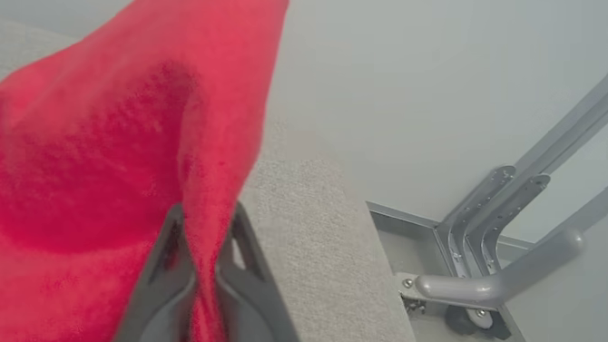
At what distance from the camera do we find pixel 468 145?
2.596ft

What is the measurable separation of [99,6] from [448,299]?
0.68m

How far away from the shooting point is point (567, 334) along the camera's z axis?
2.137 ft

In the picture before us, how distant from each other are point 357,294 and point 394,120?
503mm

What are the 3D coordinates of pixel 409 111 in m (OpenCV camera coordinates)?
(0.154, -0.091, 0.733)

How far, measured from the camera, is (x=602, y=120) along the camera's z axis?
74.5 centimetres

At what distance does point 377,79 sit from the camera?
0.69 m

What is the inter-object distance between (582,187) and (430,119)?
29.7 centimetres

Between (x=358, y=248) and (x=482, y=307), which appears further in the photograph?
(x=482, y=307)

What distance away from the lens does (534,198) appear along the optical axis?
0.84 metres

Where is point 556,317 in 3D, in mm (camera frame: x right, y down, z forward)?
(331, 197, 678)

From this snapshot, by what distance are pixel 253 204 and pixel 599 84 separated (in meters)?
0.65

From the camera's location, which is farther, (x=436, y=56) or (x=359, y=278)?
(x=436, y=56)

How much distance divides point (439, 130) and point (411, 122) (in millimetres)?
49

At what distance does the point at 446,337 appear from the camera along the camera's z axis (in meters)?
0.79

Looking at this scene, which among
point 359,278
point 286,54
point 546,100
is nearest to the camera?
point 359,278

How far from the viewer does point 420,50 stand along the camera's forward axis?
0.67m

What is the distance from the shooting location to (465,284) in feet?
2.56

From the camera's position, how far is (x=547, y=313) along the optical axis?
0.69 meters

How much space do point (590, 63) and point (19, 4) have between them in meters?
0.79

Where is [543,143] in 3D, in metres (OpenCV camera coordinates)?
(0.357, -0.041, 0.778)

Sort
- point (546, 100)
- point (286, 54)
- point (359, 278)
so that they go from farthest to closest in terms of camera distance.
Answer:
point (546, 100)
point (286, 54)
point (359, 278)
